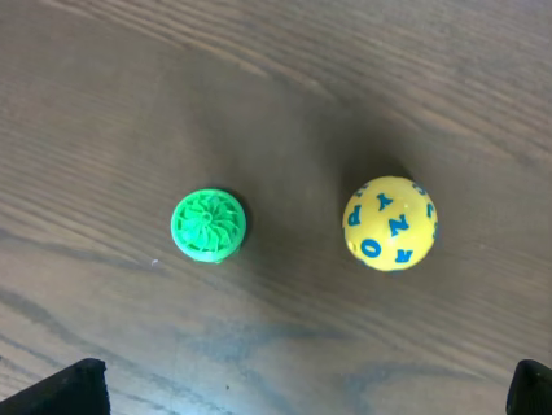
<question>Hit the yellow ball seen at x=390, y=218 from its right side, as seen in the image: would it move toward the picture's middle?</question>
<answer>yes</answer>
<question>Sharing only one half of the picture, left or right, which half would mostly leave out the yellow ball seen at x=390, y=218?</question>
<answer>left</answer>
